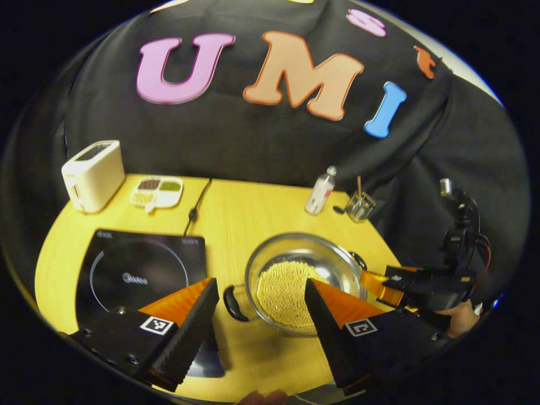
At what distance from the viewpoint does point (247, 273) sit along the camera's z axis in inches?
10.71

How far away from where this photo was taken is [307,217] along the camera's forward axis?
55.6 centimetres

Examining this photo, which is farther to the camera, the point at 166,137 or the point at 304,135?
the point at 304,135

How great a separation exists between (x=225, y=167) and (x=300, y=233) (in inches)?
14.21

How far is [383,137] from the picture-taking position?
58.1 centimetres

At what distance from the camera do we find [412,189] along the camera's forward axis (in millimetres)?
629

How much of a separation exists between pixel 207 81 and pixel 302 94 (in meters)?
0.27

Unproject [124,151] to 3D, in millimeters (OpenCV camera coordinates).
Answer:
(-495, -202, 439)

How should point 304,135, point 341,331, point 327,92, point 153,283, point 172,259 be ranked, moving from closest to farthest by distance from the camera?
point 341,331 → point 153,283 → point 172,259 → point 327,92 → point 304,135

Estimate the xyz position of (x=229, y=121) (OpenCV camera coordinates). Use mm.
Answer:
(-116, -266, 463)

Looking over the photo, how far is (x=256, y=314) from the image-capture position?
26.8 centimetres

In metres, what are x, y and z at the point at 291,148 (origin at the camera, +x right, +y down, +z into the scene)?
(0.073, -0.203, 0.571)

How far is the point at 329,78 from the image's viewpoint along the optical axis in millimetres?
390

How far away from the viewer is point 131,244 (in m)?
0.26

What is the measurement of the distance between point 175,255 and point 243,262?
5.80 inches

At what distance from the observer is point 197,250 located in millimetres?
309

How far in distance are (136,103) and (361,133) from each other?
76.8 centimetres

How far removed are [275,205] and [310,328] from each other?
0.41 metres

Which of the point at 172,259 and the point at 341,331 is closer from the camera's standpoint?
the point at 341,331

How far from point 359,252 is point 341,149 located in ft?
1.35

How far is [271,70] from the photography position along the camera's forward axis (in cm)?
35.7

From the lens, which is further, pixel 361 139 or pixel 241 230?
pixel 361 139

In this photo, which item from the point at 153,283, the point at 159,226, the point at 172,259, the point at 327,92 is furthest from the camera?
the point at 327,92
